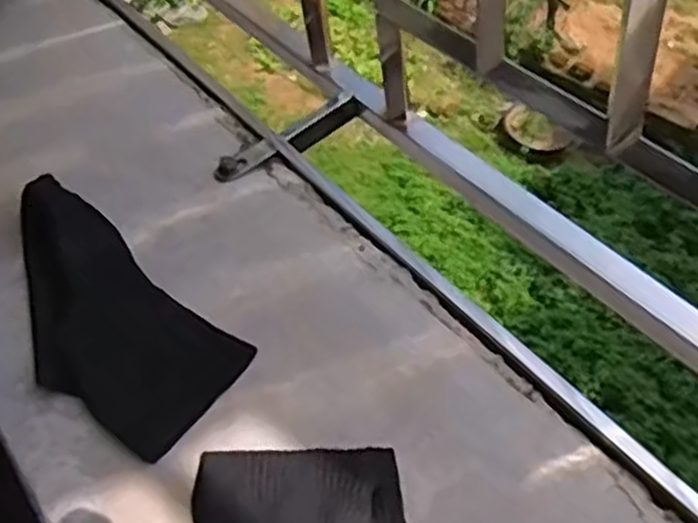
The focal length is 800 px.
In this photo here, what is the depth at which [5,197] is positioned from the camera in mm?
636

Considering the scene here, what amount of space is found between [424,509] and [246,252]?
0.764ft

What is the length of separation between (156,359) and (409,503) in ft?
0.630

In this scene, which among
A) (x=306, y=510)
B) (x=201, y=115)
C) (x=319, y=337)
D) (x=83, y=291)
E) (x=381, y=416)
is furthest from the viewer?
(x=201, y=115)

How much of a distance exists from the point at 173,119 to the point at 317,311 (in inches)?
9.91

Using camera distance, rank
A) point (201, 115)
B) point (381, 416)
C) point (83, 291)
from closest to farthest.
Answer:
point (381, 416), point (83, 291), point (201, 115)

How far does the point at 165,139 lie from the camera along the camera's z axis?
2.194 ft

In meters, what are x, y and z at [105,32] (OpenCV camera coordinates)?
(-0.240, -0.226, 0.788)

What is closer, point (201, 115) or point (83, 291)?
point (83, 291)

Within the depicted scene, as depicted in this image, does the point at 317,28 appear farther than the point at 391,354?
Yes

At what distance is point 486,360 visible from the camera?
0.497 meters

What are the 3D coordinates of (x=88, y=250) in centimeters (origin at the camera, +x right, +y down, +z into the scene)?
(-19.0, -0.8, 58.2)

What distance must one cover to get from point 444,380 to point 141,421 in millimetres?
187

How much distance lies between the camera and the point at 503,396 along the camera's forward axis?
47.7cm

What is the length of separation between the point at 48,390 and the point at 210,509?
0.143 m

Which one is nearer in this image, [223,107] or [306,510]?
[306,510]

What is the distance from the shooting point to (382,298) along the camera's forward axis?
53.2 cm

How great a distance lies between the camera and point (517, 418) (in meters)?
0.467

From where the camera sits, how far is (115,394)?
0.504m

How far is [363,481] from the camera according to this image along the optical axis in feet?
1.420

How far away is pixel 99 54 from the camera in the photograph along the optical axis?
0.763m

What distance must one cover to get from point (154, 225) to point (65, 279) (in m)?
0.076

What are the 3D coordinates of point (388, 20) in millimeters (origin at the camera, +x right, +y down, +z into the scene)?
(29, -174, 581)
